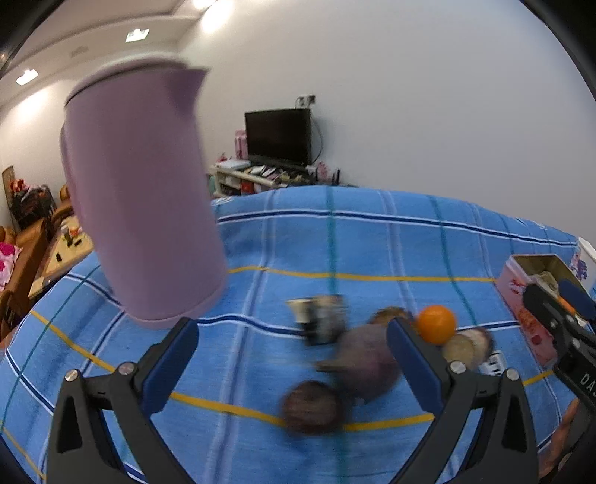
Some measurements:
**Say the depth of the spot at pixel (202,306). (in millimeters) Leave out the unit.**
202

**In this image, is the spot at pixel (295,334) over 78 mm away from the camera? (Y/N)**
Y.

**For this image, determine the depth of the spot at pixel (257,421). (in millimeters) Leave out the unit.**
115

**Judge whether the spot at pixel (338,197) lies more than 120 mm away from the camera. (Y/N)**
Y.

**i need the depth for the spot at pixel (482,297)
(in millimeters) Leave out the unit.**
203

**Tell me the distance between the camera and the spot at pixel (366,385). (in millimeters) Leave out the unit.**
116

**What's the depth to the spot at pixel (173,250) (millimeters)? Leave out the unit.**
165

